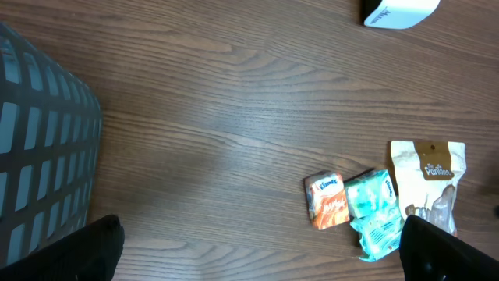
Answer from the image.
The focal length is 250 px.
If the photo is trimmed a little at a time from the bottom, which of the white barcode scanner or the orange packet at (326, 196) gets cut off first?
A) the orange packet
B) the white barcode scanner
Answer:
A
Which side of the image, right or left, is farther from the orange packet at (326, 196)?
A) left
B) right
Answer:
A
